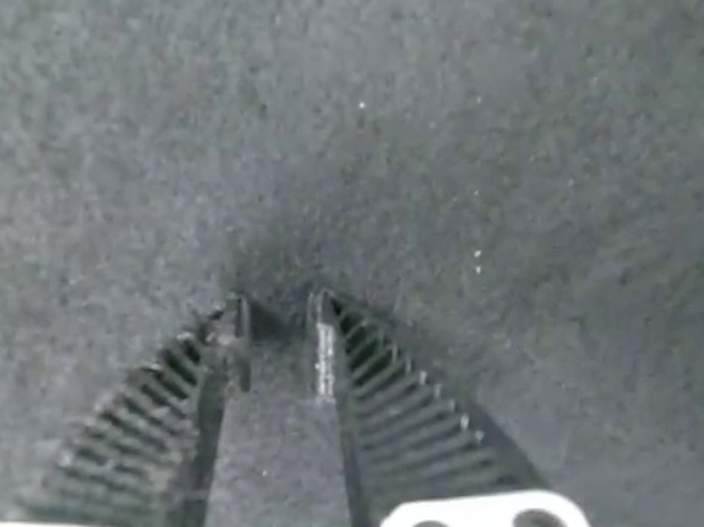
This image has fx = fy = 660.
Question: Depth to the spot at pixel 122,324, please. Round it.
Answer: 5in

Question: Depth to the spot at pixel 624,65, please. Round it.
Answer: 4in

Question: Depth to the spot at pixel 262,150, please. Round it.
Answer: 4in

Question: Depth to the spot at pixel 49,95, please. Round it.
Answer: 4in

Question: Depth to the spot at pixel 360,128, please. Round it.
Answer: 4in

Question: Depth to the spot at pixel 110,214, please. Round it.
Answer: 4in

